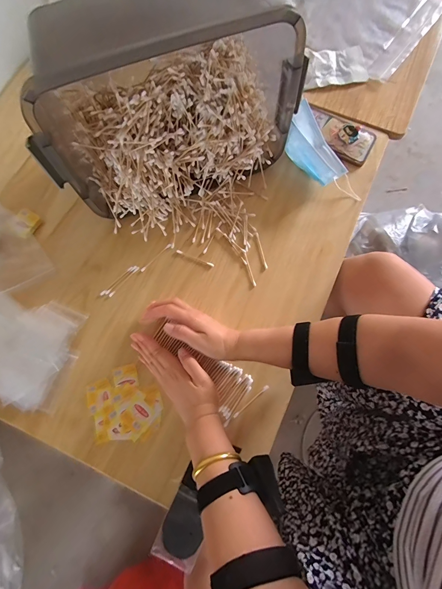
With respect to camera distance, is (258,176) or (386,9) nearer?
(258,176)

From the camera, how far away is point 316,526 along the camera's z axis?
0.485 meters

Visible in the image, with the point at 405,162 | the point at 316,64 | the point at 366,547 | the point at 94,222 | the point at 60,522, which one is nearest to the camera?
the point at 366,547

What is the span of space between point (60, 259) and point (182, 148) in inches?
11.30

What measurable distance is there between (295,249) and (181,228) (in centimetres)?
21.0

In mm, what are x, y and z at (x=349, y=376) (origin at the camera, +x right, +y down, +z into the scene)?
(152, 97, 351)

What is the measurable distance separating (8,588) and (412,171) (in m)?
1.899

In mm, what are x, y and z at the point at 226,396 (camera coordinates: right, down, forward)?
(9, 165, 478)

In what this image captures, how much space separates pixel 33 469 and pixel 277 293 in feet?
3.016

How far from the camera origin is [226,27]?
338 mm

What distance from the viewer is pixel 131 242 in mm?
540

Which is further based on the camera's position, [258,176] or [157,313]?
[258,176]

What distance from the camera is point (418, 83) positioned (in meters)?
0.630

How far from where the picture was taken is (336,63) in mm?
638

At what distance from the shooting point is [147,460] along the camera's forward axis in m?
0.459

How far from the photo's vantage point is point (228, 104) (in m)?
0.470

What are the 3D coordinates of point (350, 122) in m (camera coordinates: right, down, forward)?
(0.261, -0.347, 0.596)

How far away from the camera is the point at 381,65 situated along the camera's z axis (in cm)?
63.2

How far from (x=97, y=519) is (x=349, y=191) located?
1.141m

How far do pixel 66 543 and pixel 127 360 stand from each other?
0.786 m

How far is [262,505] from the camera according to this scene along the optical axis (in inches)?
13.21

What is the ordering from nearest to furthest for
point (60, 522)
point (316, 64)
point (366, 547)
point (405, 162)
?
1. point (366, 547)
2. point (316, 64)
3. point (60, 522)
4. point (405, 162)

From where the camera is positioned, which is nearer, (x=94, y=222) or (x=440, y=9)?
(x=94, y=222)
